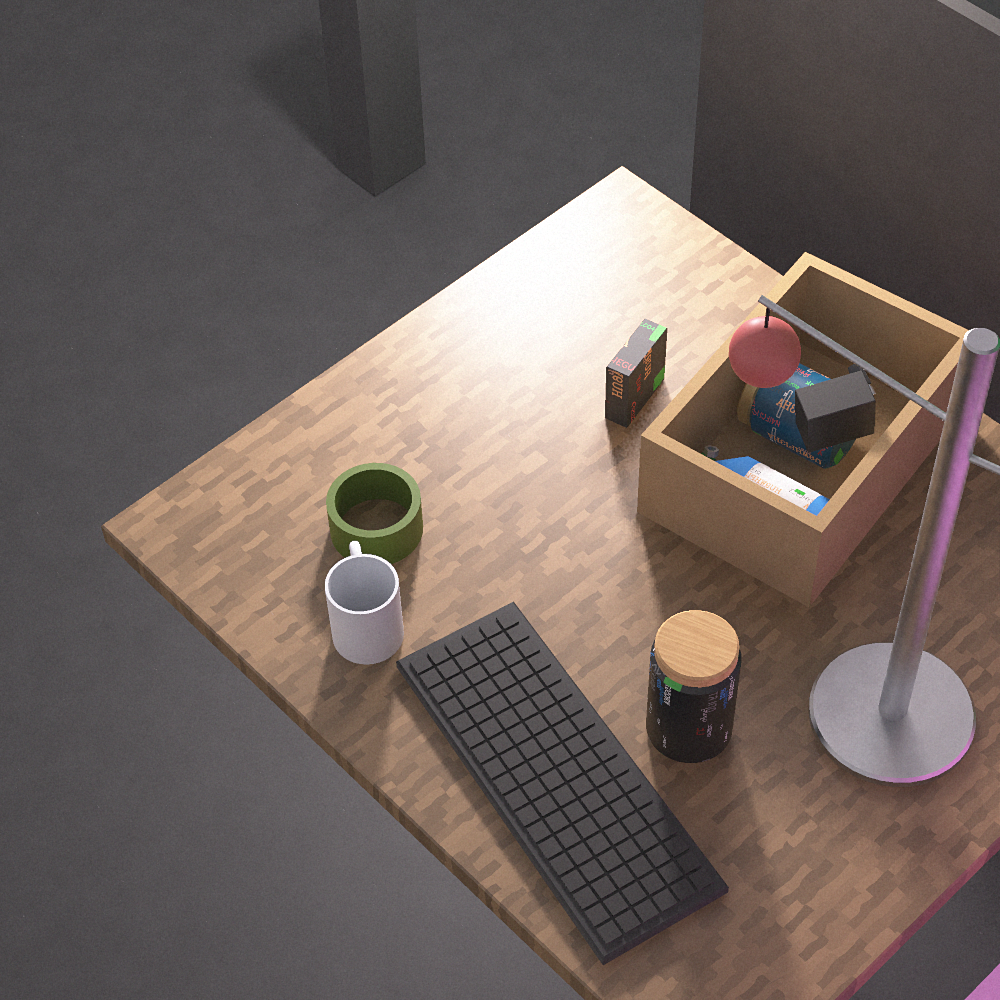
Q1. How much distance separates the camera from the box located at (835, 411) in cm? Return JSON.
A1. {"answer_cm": 195}

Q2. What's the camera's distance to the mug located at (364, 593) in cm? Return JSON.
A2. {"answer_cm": 197}

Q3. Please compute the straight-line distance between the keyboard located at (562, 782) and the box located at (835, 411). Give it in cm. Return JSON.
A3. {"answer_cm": 44}

